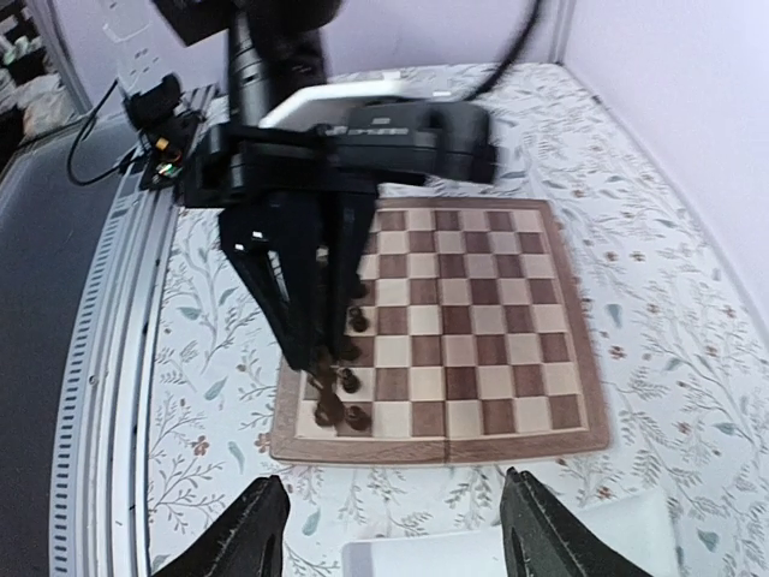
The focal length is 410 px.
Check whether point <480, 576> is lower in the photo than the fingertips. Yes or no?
yes
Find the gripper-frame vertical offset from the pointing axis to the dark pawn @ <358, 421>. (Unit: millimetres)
146 down
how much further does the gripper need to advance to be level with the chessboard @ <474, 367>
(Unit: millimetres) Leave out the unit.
217
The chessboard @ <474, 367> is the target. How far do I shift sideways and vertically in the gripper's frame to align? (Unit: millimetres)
75 right; 121 down
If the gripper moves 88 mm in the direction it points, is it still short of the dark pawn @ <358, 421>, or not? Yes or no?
yes
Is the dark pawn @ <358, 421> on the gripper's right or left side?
left
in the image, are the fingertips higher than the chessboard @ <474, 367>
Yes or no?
no
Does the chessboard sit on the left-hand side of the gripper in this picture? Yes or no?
no
